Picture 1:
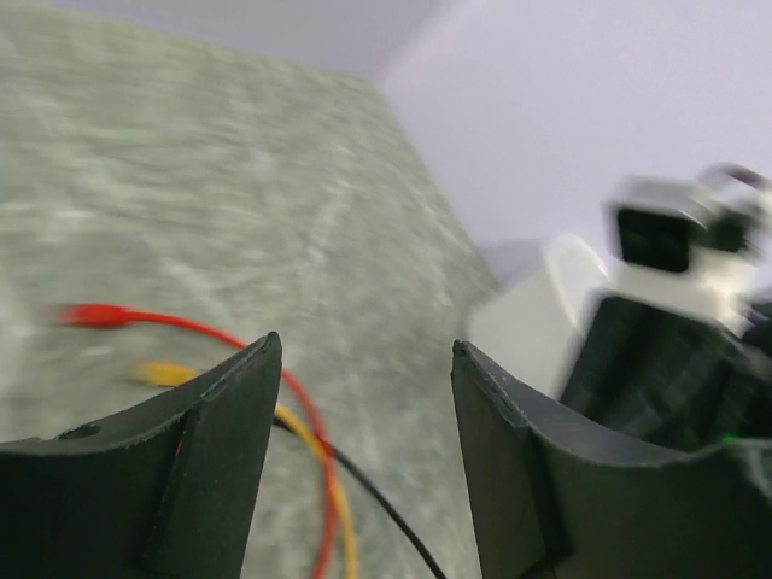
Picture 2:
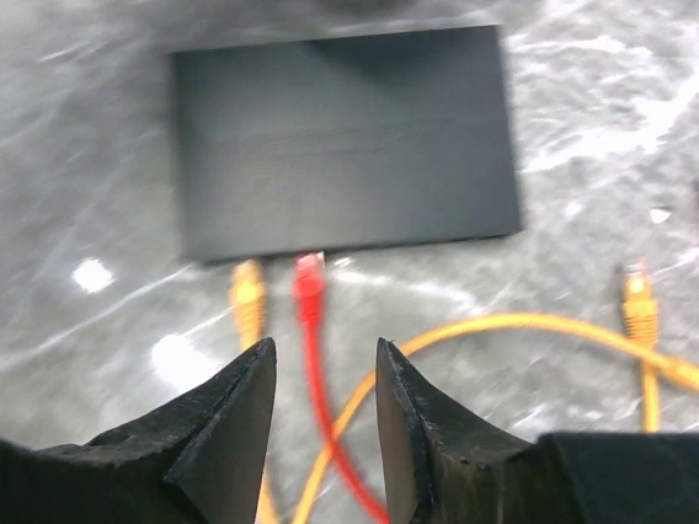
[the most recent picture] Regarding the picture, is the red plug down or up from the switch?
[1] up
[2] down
[2]
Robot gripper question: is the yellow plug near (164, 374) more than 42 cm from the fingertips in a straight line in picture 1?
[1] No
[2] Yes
[1]
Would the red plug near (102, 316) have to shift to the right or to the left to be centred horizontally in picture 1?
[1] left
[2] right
[2]
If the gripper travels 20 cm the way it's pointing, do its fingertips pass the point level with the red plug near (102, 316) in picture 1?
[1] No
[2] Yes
[2]
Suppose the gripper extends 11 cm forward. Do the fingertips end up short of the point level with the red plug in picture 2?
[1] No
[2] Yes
[1]
